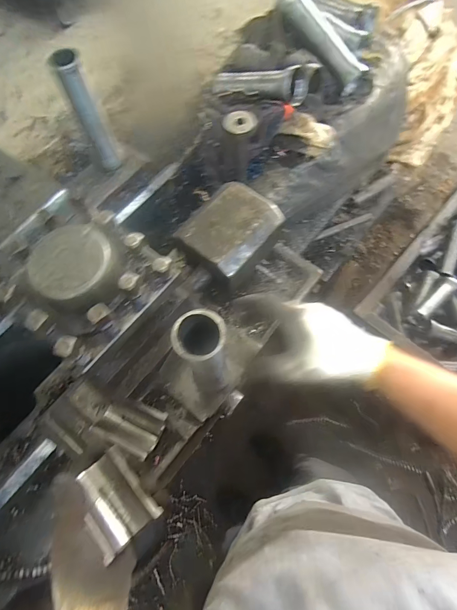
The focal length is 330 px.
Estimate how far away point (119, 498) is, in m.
0.330
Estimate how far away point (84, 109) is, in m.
0.550
